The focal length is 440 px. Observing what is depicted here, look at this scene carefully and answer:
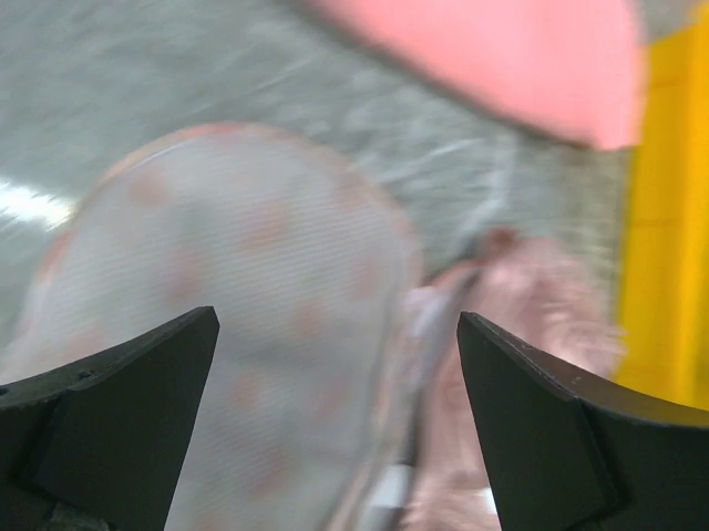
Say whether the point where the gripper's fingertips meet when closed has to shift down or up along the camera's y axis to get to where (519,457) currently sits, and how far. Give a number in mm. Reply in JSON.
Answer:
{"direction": "down", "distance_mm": 25}

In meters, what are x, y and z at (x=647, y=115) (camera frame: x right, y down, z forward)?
(0.260, -0.135, 0.378)

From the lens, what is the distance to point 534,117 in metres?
0.299

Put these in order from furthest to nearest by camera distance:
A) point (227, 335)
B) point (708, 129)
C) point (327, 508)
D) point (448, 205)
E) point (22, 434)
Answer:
point (708, 129)
point (448, 205)
point (327, 508)
point (227, 335)
point (22, 434)

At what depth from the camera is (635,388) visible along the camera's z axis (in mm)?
351

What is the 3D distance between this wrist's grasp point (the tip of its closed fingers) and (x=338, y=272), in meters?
0.106

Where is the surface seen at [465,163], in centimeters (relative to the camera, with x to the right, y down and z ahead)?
(7.9, -7.4, 30.2)

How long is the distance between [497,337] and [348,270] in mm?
149

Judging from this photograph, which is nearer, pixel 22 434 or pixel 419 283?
pixel 22 434

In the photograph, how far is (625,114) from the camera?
326 millimetres

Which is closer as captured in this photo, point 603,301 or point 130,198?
point 130,198

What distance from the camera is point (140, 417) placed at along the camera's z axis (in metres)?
0.099

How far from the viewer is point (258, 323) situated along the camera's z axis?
23.2cm

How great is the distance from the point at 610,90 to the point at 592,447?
325 mm

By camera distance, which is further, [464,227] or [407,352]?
[464,227]

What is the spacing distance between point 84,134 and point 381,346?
0.192m

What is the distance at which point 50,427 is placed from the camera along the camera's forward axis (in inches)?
2.75

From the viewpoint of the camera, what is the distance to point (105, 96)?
0.199 metres

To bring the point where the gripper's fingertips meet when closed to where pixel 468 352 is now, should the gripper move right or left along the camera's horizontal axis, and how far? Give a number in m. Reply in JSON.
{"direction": "right", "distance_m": 0.043}

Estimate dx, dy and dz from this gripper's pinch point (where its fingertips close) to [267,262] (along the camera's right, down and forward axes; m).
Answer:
(-0.040, -0.021, 0.085)

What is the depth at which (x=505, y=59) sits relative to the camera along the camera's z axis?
0.275 metres

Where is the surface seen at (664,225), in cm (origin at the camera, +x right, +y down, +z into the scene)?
(25.4, -3.5, 35.1)

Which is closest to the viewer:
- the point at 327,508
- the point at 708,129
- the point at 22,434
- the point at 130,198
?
the point at 22,434

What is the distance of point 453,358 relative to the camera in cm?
23.4

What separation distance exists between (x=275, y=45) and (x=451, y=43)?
0.106 meters

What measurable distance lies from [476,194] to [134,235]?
0.220m
